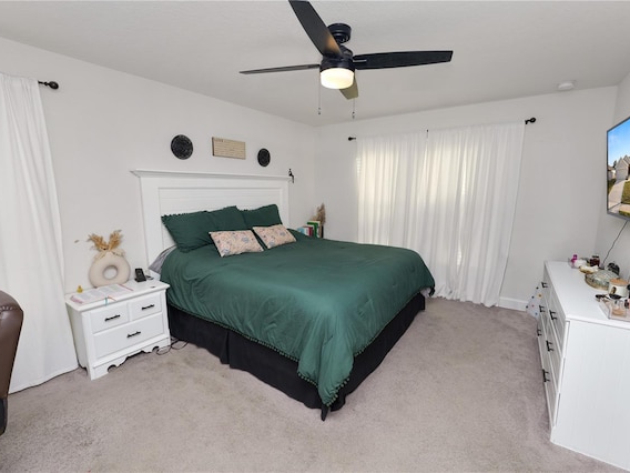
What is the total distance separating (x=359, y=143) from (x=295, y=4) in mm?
3237

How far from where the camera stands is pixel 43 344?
2269 millimetres

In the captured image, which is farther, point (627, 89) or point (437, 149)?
point (437, 149)

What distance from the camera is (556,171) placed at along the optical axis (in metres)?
3.14

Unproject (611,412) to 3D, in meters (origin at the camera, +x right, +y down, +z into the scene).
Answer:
(1.53, 0.90, 1.54)

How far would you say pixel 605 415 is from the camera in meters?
1.55

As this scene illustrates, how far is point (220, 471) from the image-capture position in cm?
155

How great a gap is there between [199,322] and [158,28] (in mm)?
2188

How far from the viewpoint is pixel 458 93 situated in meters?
3.12

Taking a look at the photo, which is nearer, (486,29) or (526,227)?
(486,29)

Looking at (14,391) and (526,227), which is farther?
(526,227)

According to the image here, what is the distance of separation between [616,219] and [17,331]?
394 centimetres

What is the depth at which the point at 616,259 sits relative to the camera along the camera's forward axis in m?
2.42

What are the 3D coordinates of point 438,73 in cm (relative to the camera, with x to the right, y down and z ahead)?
(106, -139, 260)

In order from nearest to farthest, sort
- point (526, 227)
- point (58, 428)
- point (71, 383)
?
point (58, 428) < point (71, 383) < point (526, 227)

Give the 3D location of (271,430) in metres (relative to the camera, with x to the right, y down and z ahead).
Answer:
(-0.26, 1.14, 1.81)

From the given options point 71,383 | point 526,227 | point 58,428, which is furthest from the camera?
point 526,227

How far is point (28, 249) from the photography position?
2.21 metres

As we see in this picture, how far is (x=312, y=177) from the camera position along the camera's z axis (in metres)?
4.96

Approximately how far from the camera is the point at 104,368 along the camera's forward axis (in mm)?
2352

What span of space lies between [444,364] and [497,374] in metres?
0.38

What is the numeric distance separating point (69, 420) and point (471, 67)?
378 cm

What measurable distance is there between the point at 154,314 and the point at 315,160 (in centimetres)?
327
